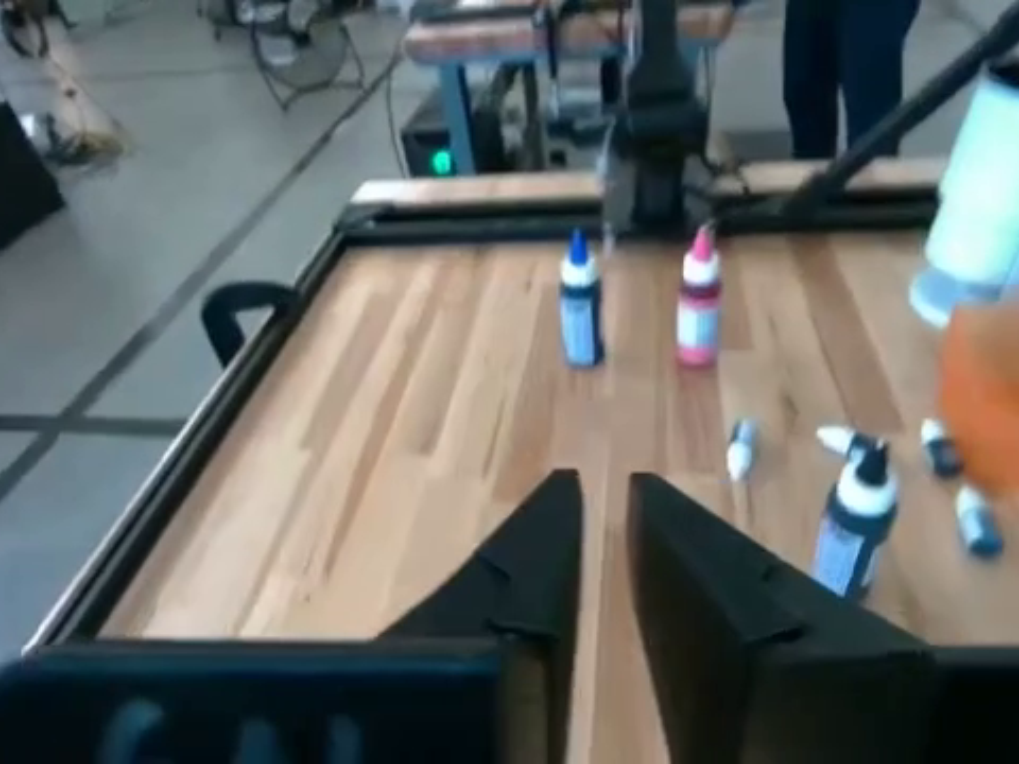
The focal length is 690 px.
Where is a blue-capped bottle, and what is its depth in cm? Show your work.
Pixel: (582, 338)
Edge pixels: (581, 234), (581, 366)
Size in the image = 366 - 234 = 132 px
Real size ~ 11.0 cm
Distance = focal length * real size / size in the image = 690 * 11.0 / 132 = 57.5 cm
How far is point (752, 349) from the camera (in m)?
0.590
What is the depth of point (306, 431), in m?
0.561
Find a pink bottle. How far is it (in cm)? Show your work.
Pixel: (701, 287)
Edge pixels: (696, 366), (702, 228)
Size in the image = sqrt((702 - 696)**2 + (366 - 228)**2) = 138 px
Real size ~ 11.3 cm
Distance = focal length * real size / size in the image = 690 * 11.3 / 138 = 56.5 cm
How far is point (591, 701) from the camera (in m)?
0.372
